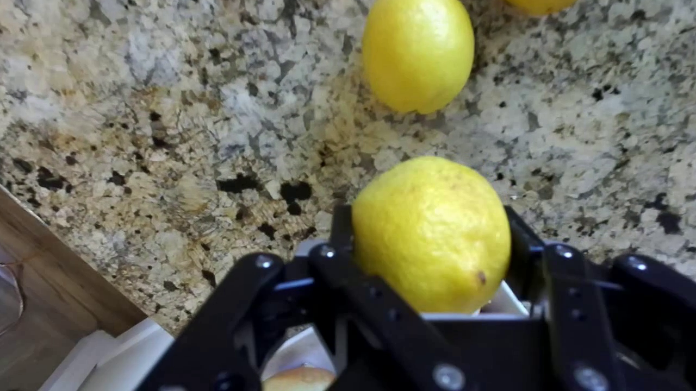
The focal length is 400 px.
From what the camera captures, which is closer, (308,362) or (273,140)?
(273,140)

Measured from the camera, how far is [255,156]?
0.901ft

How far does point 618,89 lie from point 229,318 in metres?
0.265

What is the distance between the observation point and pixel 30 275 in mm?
1542

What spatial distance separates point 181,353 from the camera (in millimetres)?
82

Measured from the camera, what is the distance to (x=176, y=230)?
304mm

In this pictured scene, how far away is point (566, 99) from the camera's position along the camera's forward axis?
0.250 meters

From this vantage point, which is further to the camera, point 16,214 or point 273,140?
point 16,214

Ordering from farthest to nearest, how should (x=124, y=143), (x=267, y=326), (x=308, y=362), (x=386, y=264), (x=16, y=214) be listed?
1. (x=16, y=214)
2. (x=308, y=362)
3. (x=124, y=143)
4. (x=386, y=264)
5. (x=267, y=326)

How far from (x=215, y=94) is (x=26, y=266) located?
173.8cm

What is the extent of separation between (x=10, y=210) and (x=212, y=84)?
1604 millimetres

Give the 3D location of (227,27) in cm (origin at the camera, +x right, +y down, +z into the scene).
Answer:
(-7.4, -10.2, 23.9)

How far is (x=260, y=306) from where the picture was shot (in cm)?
10.0

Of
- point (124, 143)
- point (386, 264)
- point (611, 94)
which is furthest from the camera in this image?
point (124, 143)

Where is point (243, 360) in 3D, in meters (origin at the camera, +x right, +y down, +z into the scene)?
(-0.022, 0.034, 0.083)

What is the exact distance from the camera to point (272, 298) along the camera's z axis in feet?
0.356

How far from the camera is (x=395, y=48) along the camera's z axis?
19.1cm

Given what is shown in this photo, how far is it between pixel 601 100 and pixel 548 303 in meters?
0.209

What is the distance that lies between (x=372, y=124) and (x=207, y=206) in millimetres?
135

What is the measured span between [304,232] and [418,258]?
17.9 cm

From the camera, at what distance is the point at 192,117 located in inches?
10.40

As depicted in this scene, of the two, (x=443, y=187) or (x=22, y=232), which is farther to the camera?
(x=22, y=232)

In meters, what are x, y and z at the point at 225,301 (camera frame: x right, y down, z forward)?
(-0.031, 0.026, 0.099)
